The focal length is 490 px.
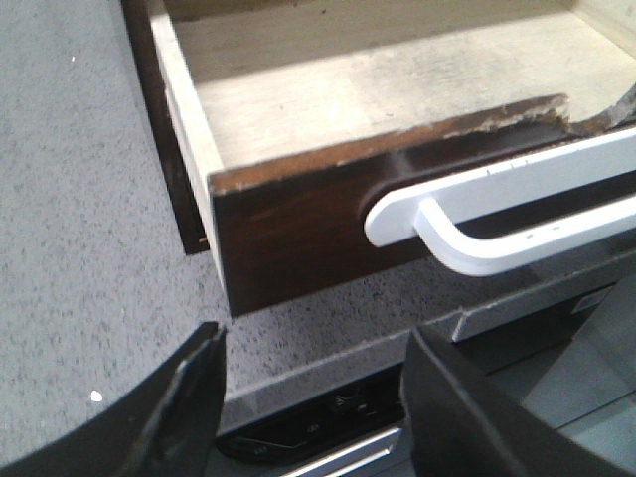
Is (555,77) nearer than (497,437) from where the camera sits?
No

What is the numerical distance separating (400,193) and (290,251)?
0.05m

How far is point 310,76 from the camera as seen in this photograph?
321mm

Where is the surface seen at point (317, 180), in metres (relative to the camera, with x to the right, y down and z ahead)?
(0.000, -0.013, 0.161)

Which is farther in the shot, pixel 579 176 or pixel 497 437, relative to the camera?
pixel 579 176

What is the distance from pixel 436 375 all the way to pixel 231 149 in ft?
0.67

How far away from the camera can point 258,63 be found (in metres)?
0.33

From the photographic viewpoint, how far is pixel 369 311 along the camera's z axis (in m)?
0.34

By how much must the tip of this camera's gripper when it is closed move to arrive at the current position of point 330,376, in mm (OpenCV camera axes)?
(8, 73, 213)

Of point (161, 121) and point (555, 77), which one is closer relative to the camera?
point (161, 121)

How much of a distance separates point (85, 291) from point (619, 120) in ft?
1.08

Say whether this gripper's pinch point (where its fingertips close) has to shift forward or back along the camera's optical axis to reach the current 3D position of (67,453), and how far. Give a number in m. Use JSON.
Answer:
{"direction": "back", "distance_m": 0.053}

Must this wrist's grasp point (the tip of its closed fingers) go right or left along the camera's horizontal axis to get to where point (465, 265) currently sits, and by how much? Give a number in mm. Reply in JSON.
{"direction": "right", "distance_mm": 53}

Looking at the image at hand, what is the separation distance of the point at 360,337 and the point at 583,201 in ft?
0.53

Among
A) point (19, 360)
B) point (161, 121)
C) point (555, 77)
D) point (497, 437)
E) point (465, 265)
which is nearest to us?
point (497, 437)

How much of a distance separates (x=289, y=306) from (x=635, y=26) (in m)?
0.32

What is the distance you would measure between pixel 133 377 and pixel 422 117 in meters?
0.24

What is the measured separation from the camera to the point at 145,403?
77 millimetres

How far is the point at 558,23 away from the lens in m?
0.38

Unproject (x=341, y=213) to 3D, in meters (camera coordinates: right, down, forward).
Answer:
(0.008, -0.002, 0.178)

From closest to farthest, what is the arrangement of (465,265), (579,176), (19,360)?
(465,265) < (579,176) < (19,360)

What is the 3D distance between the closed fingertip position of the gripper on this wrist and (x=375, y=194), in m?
0.08

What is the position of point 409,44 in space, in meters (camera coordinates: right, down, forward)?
(0.065, -0.124, 0.350)

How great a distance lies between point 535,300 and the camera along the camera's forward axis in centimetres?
37.3

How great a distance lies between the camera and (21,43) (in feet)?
1.82

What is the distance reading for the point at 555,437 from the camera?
72 mm

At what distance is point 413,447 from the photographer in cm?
10.8
